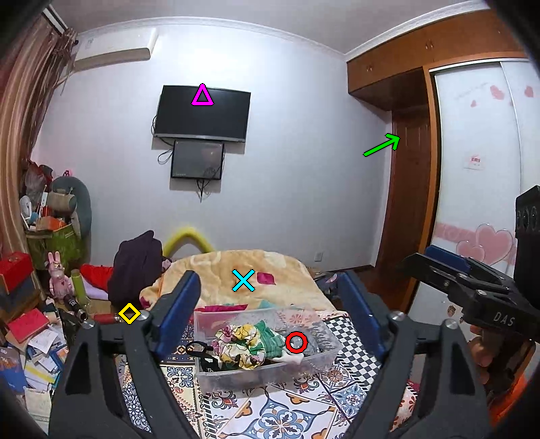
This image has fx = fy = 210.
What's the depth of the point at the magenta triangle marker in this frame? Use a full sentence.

The estimated depth of the point at the magenta triangle marker from the camera is 133.6 cm.

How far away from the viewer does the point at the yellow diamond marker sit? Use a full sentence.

The point at the yellow diamond marker lies at roughly 69.8 cm from the camera.

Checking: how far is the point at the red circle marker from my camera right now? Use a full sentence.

In this image, the depth of the point at the red circle marker is roughly 34.7 cm.

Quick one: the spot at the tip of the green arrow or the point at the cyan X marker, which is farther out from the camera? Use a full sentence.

Between the spot at the tip of the green arrow and the point at the cyan X marker, the one that lies farther from the camera is the spot at the tip of the green arrow.

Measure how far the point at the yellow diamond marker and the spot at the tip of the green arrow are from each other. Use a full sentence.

The estimated distance from the spot at the tip of the green arrow to the point at the yellow diamond marker is 283.0 cm.

